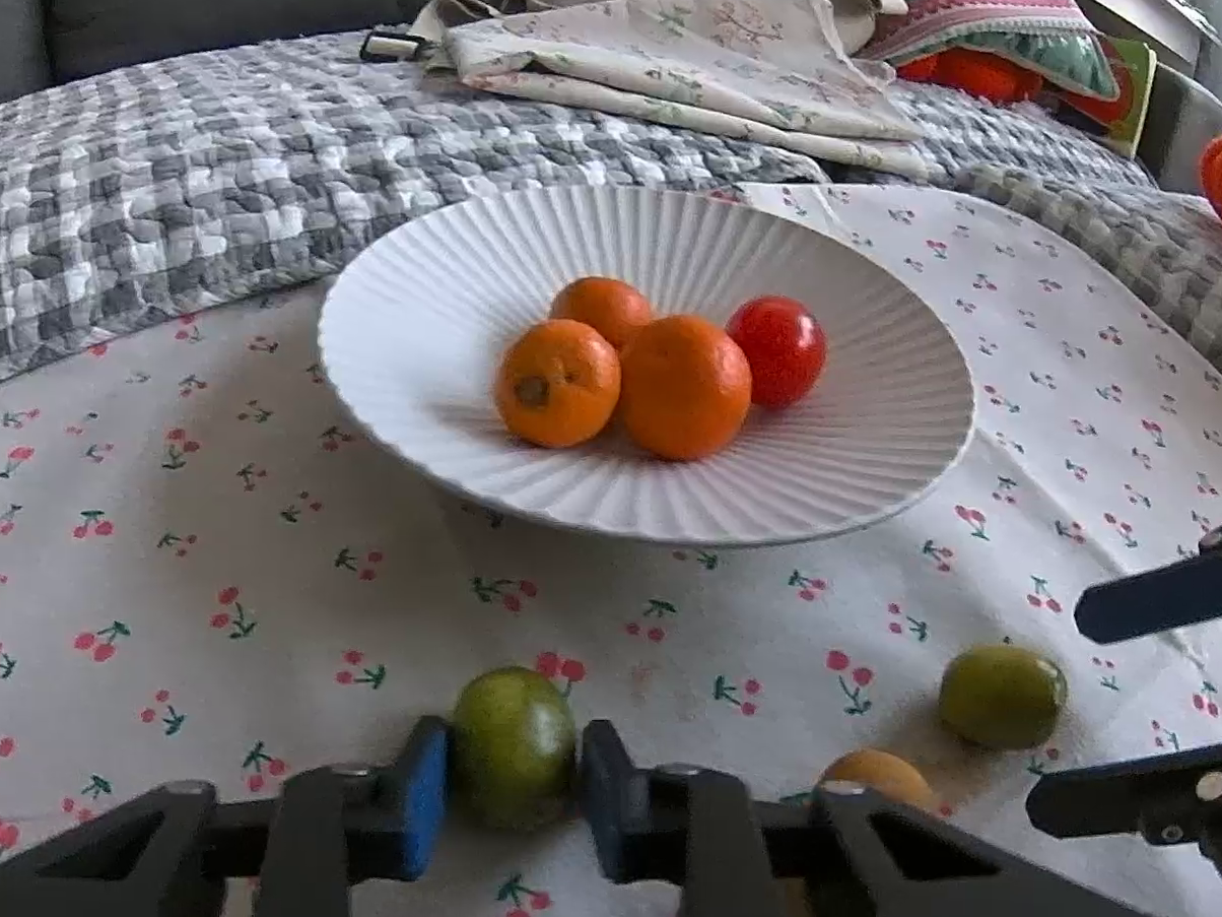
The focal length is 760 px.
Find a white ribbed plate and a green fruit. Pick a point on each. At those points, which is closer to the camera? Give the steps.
White ribbed plate: pixel (883, 445), depth ≈ 20.2 cm
Green fruit: pixel (513, 749), depth ≈ 13.9 cm
Compare the depths: 13.9 < 20.2
Answer: green fruit
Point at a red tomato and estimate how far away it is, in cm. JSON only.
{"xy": [776, 350], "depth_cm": 22.1}
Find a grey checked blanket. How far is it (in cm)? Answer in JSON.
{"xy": [71, 201], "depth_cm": 27.3}
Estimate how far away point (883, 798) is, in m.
0.091
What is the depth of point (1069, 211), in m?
0.339
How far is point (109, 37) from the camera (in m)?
0.545
